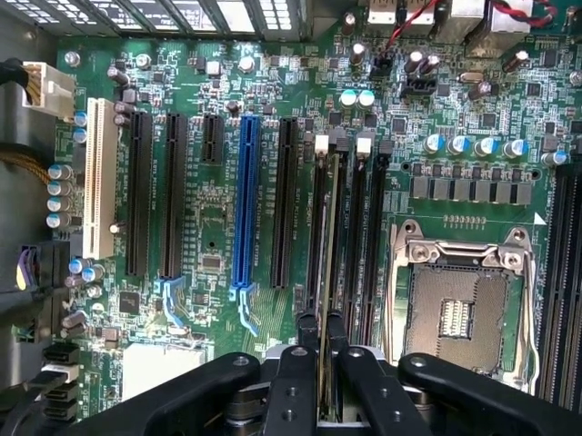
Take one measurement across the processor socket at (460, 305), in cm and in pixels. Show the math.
True span ≈ 7.7 cm
Endpoints: (385, 300), (533, 310)
Span in pixels = √((533 - 385)² + (310 - 300)²) = 148 px
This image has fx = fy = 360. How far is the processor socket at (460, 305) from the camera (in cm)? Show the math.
Depth = focal length × true span / span in pixels = 360 × 7.7 / 148 = 18.7 cm
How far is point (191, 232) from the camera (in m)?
0.202
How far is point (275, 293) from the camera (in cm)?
19.9
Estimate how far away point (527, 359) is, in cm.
18.7
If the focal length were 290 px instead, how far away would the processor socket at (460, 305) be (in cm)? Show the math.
Depth = focal length × true span / span in pixels = 290 × 7.7 / 148 = 15.1 cm
